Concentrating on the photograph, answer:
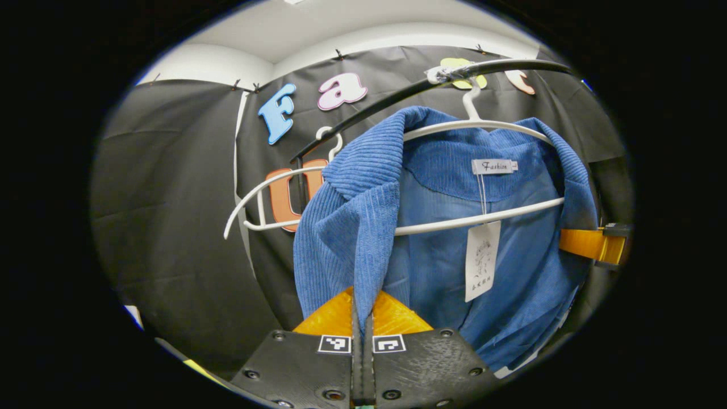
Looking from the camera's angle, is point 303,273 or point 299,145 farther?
point 299,145

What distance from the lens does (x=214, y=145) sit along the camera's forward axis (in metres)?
0.551

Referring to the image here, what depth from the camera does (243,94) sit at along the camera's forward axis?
636mm

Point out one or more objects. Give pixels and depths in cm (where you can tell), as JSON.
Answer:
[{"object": "white hanger", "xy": [483, 124]}, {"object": "black rail", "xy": [500, 67]}, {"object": "paper tag", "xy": [481, 258], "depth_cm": 13.9}]

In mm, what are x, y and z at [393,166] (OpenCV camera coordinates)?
(18, -28, 102)

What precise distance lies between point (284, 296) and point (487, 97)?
4.106ft

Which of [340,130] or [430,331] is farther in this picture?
[340,130]

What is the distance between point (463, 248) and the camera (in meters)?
0.142

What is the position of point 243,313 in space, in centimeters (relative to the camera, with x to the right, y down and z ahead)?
(-54.6, 54.3, 56.1)

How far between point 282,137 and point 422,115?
0.695 meters

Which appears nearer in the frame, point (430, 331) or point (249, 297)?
point (430, 331)

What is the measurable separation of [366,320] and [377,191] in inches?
3.33

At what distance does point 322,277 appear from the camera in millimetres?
130

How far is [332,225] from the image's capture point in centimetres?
11.9

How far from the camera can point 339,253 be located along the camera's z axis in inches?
4.85

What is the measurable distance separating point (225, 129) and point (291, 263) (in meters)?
0.763

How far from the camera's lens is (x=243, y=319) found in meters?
0.549

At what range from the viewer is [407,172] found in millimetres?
143
